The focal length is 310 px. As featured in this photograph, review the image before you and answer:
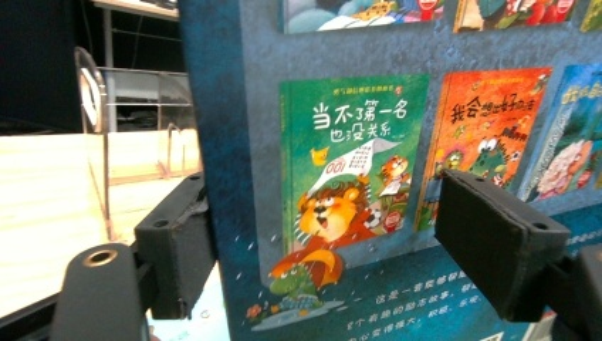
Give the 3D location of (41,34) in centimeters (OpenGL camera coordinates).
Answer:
(-107.3, 56.3, -126.4)

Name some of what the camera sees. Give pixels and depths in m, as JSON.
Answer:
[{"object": "cover", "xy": [369, 176], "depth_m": 0.088}]

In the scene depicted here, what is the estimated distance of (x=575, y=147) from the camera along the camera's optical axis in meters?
0.120

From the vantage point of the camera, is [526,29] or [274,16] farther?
[526,29]

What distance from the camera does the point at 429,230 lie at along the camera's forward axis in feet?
0.348

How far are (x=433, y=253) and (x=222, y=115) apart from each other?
92 millimetres

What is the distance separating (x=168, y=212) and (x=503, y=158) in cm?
10.5

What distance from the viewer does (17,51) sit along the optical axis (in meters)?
1.306

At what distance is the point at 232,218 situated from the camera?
0.079 metres

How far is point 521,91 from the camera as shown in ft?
0.306

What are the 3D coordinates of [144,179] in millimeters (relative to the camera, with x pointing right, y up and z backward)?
(-193, -10, -376)

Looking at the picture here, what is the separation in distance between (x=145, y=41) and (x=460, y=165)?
1990mm

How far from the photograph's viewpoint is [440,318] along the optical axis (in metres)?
0.145

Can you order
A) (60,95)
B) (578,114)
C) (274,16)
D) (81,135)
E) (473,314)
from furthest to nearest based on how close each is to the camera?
(60,95) → (81,135) → (473,314) → (578,114) → (274,16)

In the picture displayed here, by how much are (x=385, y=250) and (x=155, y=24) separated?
1974 millimetres

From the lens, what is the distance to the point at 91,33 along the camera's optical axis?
1.496 meters

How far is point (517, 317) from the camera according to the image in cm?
7.0

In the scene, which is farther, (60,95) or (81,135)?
(60,95)
